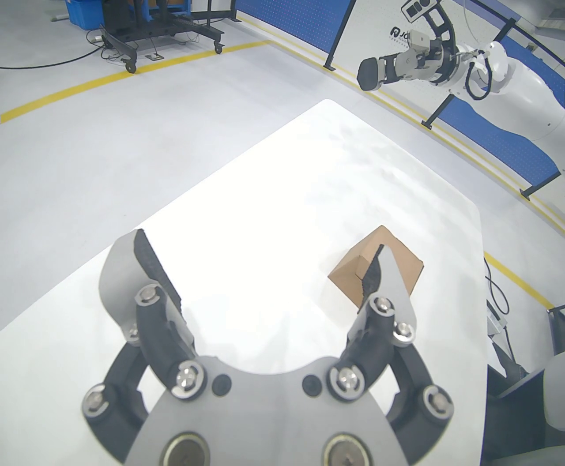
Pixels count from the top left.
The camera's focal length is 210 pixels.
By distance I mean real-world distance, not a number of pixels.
Question: How far is the point at x=299, y=204 to the point at x=280, y=211? Reply in plain English.
Answer: Straight-line distance, the point at x=299, y=204 to the point at x=280, y=211: 4.5 centimeters.

Question: What's the spatial distance between the point at x=228, y=11 and the point at x=401, y=106? Answer in a sentence.
Answer: In the real scene, the point at x=228, y=11 and the point at x=401, y=106 are separated by 260.8 centimeters, point to point.

Question: Of the point at x=299, y=204 and the point at x=228, y=11, which one is farther from the camera? Answer in a sentence.
Answer: From the camera's viewpoint, the farther of the point at x=228, y=11 and the point at x=299, y=204 is the point at x=228, y=11.

Question: Estimate the camera's range to the point at x=483, y=402. Answer in a sentence.
Answer: The image puts the point at x=483, y=402 at a depth of 30.0 centimeters.

Question: What depth would a depth sensor at the camera report for the point at x=334, y=43? Answer in a sentence.
Answer: Looking through the camera, the point at x=334, y=43 is about 239.7 centimeters away.

Question: How far does the point at x=321, y=114 lie from the point of view of this shot? Answer in a sentence.
Answer: From the viewpoint of this photo, the point at x=321, y=114 is 59.8 centimeters away.

Question: Which object has the greater depth, the point at x=280, y=211 or the point at x=401, y=106? Answer in a sentence.
Answer: Checking the point at x=280, y=211 against the point at x=401, y=106, the farther from the camera turns out to be the point at x=401, y=106.

